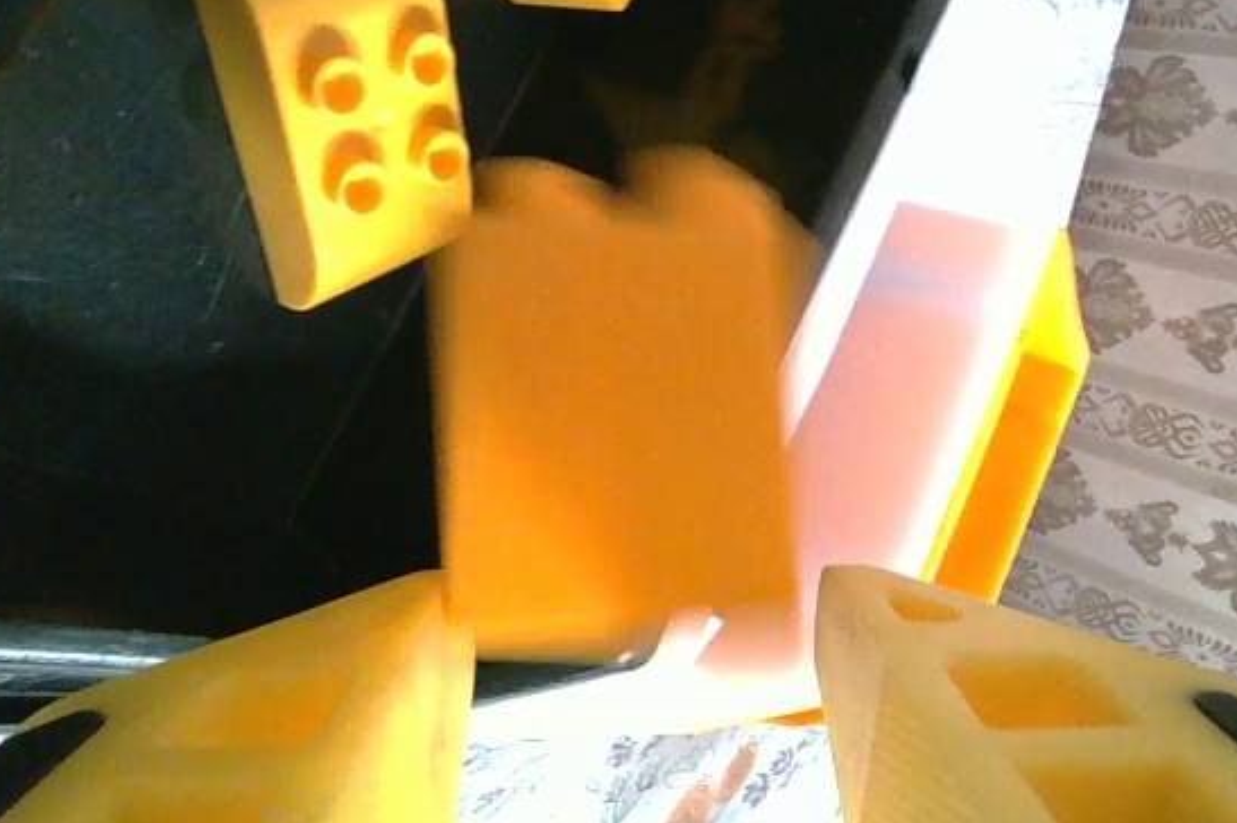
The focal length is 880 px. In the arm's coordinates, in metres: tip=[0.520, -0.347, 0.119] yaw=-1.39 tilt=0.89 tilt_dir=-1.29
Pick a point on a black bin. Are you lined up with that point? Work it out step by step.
Black bin: pixel (102, 419)
Where the gripper would land, going straight down: (213, 363)
Error right in the image ≈ -0.018 m
Error up in the image ≈ -0.003 m
Image right, in the arm's axes = (cos(yaw), sin(yaw)) = (cos(-1.39), sin(-1.39)) = (0.180, -0.984)
Image up, in the arm's axes = (-sin(yaw), cos(yaw)) = (0.984, 0.180)
Move = error right × image right + error up × image up = -0.018 × (0.180, -0.984) + (-0.003) × (0.984, 0.180) = (-0.006, 0.017) m
New position = tip + move = (0.520, -0.347) + (-0.006, 0.017) = (0.514, -0.330) m
Distance to move = √((-0.006)² + 0.017²) = 0.018 m
Lined up (within 0.02 m)? 0.018 < 0.02, so yes
